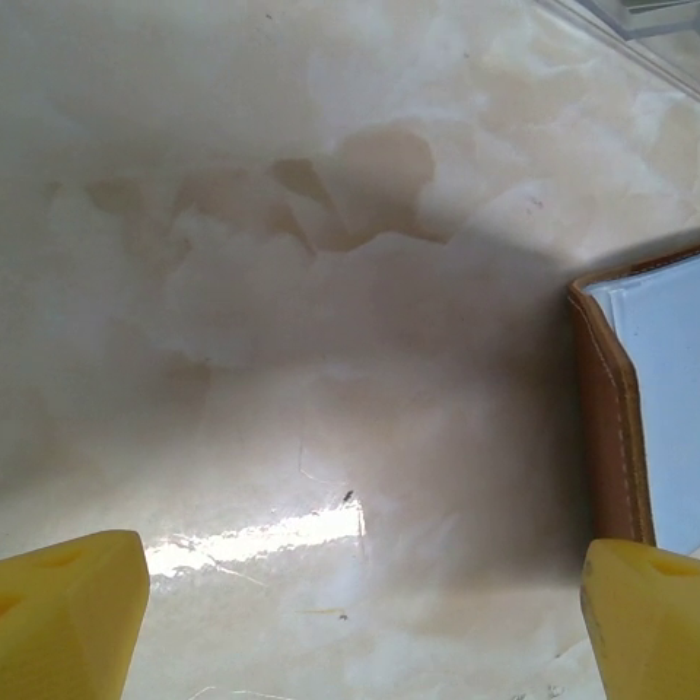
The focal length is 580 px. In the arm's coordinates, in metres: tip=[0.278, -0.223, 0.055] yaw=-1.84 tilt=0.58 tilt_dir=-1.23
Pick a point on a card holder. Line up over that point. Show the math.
Card holder: pixel (673, 353)
Spot straight below the gripper: (277, 482)
Offset right in the image: about 0.120 m
Offset up in the image: about 0.025 m
Image right, in the arm's axes = (cos(yaw), sin(yaw)) = (cos(-1.84), sin(-1.84)) = (-0.266, -0.964)
Image up, in the arm's axes = (-sin(yaw), cos(yaw)) = (0.964, -0.266)
Move = offset right * image right + offset up * image up = 0.120 * (-0.266, -0.964) + 0.025 * (0.964, -0.266) = (-0.008, -0.122) m
Goal = tip + move = (0.278, -0.223) + (-0.008, -0.122) = (0.270, -0.345) m
Distance to move = sqrt((-0.008)^2 + (-0.122)^2) = 0.122 m
Lined up already (within 0.02 m)? 0.122 >= 0.02, so no
